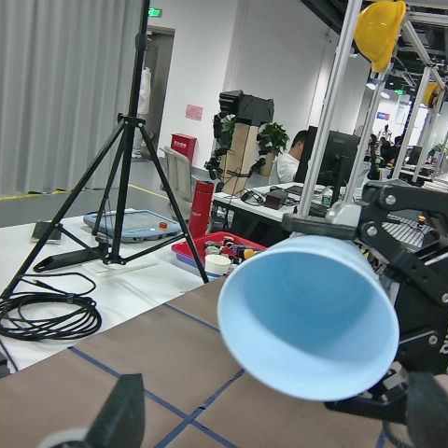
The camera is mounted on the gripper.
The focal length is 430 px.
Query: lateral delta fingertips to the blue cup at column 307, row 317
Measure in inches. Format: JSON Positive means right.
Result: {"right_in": 1.0}
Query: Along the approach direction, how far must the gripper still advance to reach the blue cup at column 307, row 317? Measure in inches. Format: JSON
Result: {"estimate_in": 4.4}
